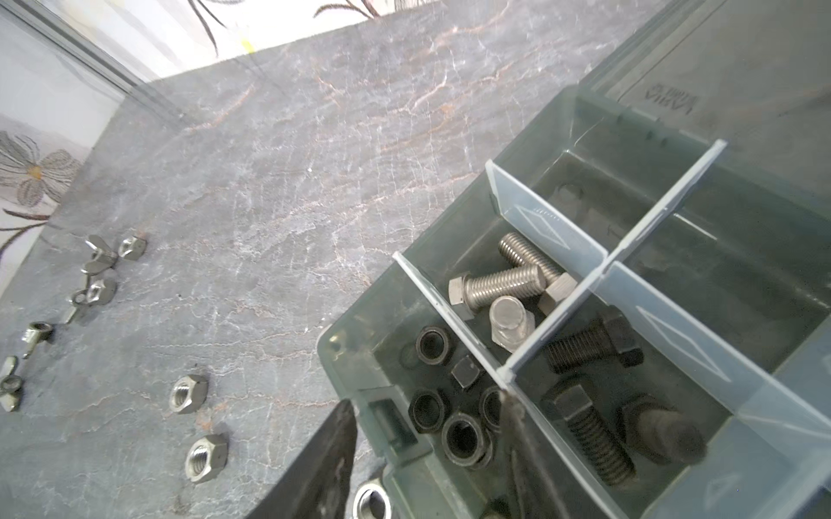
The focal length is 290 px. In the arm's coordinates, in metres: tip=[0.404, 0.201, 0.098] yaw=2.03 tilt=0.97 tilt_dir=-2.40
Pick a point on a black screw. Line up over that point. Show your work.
Black screw: at (604, 339)
Where the gripper would land: (465, 410)
Offset right in the picture ≈ 0.066 m
Offset up in the picture ≈ 0.028 m
Picture right, in the arm's axes = (cos(yaw), sin(yaw)) = (cos(2.03), sin(2.03)) = (-0.443, 0.896)
Picture up, in the arm's axes = (-sin(yaw), cos(yaw)) = (-0.896, -0.443)
Move = offset right × picture right + offset up × picture up = 0.066 × (-0.443, 0.896) + 0.028 × (-0.896, -0.443) = (-0.054, 0.047) m
New position = tip + move = (0.404, 0.201) + (-0.054, 0.047) = (0.350, 0.248) m
Length of the move = √((-0.054)² + 0.047²) = 0.072 m
Lined up already (within 0.02 m)? 0.072 ≥ 0.02, so no
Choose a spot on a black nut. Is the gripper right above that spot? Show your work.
Black nut: at (428, 409)
Where the gripper would land: (465, 410)
Offset right in the picture ≈ -0.025 m
Offset up in the picture ≈ -0.001 m
Picture right, in the arm's axes = (cos(yaw), sin(yaw)) = (cos(2.03), sin(2.03)) = (-0.443, 0.896)
Picture up, in the arm's axes = (-sin(yaw), cos(yaw)) = (-0.896, -0.443)
Move = offset right × picture right + offset up × picture up = -0.025 × (-0.443, 0.896) + (-0.001) × (-0.896, -0.443) = (0.012, -0.022) m
New position = tip + move = (0.404, 0.201) + (0.012, -0.022) = (0.416, 0.179) m
Length of the move = √(0.012² + (-0.022)²) = 0.025 m
Lined up (within 0.02 m)? 0.025 ≥ 0.02, so no
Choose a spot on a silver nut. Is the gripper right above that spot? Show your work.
Silver nut: at (206, 460)
Where the gripper would land: (465, 410)
Offset right in the picture ≈ -0.200 m
Offset up in the picture ≈ -0.032 m
Picture right, in the arm's axes = (cos(yaw), sin(yaw)) = (cos(2.03), sin(2.03)) = (-0.443, 0.896)
Picture up, in the arm's axes = (-sin(yaw), cos(yaw)) = (-0.896, -0.443)
Move = offset right × picture right + offset up × picture up = -0.200 × (-0.443, 0.896) + (-0.032) × (-0.896, -0.443) = (0.117, -0.165) m
New position = tip + move = (0.404, 0.201) + (0.117, -0.165) = (0.521, 0.036) m
Length of the move = √(0.117² + (-0.165)²) = 0.202 m
Lined up (within 0.02 m)? 0.202 ≥ 0.02, so no
